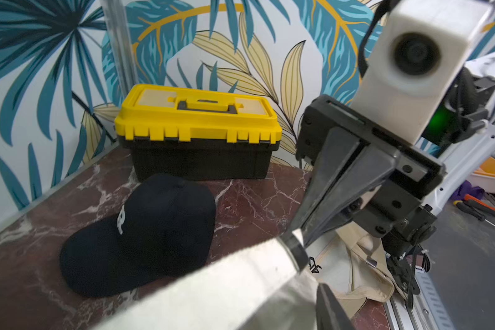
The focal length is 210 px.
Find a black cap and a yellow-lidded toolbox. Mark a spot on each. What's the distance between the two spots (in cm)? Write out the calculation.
Black cap: at (151, 242), depth ≈ 33.4 cm
Yellow-lidded toolbox: at (197, 135), depth ≈ 46.8 cm
Gap across the image ≈ 18.3 cm
Depth gap = 46.8 − 33.4 = 13.4 cm
Straight-line distance = √(gap across the image² + depth gap²) = √(18.3² + 13.4²) = 22.7 cm
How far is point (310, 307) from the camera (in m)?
0.097
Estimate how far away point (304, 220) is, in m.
0.118
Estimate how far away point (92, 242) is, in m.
0.359
